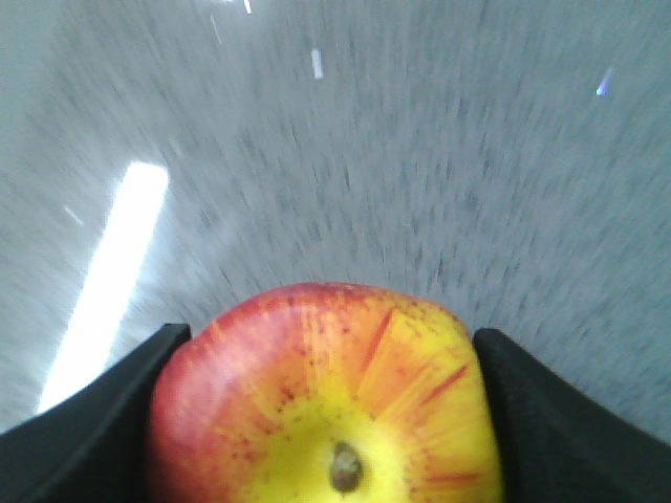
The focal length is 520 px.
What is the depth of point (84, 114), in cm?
24.4
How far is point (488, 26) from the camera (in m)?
0.252
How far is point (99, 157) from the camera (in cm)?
23.8
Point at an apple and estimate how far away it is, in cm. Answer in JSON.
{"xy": [322, 392], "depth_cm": 8.5}
